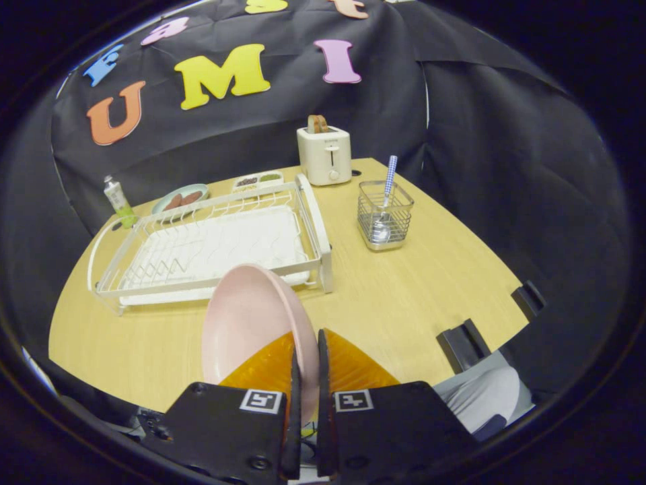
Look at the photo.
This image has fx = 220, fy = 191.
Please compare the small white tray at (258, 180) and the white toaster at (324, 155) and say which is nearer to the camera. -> The white toaster.
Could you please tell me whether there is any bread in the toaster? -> Yes, there is bread.
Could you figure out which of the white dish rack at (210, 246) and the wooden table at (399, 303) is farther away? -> The white dish rack.
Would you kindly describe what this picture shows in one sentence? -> A gripper holds a pink dish over a wooden table with a dish rack, a toaster, a wire basket and a bottle, in front of a black cloth decorated with colourful letters.
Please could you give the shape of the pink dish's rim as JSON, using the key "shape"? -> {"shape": "round"}
